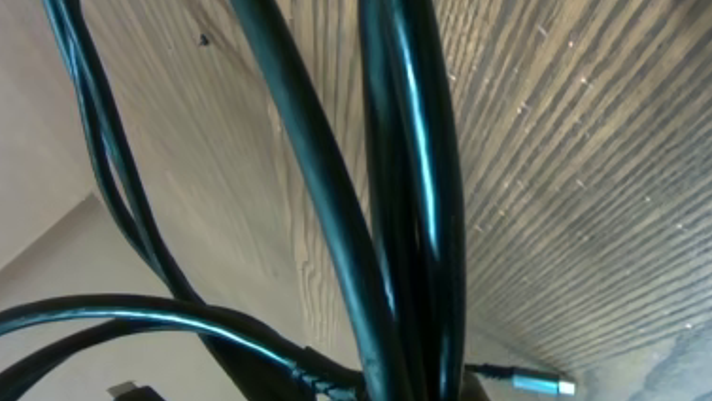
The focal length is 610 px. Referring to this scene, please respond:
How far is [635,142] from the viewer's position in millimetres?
128

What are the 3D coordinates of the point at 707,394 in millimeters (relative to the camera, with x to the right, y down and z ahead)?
(119, 66, 195)

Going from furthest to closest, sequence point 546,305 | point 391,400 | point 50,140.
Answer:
point 50,140
point 546,305
point 391,400

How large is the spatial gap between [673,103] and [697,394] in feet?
0.445

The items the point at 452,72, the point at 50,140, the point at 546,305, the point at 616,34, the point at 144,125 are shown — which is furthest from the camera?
the point at 50,140

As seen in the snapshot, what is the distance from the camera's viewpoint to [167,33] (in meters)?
0.255

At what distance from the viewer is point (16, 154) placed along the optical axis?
29.14 inches

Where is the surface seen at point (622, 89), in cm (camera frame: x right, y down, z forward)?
(5.5, -2.3, 11.9)

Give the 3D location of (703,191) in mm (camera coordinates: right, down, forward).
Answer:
(76, -2, 125)

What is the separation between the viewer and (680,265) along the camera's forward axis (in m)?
0.151

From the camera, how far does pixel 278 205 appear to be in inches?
13.71

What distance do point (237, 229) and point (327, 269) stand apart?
0.108 meters

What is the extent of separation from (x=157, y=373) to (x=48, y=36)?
61.2 cm

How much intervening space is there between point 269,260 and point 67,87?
18.7cm

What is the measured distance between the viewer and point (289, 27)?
0.186 metres

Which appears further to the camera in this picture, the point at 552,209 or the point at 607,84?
the point at 552,209

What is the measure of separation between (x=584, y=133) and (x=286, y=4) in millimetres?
93

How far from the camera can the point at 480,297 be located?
0.260 meters

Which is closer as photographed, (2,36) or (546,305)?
(546,305)

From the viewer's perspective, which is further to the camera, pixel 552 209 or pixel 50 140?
pixel 50 140

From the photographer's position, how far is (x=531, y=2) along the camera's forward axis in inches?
4.62

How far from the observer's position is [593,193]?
152mm

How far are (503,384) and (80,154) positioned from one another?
51.9cm
